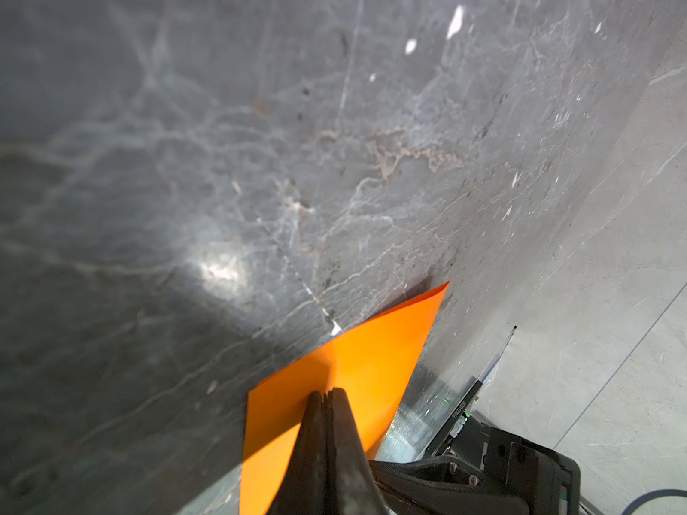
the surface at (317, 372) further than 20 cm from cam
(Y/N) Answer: N
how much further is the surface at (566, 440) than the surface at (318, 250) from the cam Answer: about 64.6 cm
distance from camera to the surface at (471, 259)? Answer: about 16.2 cm
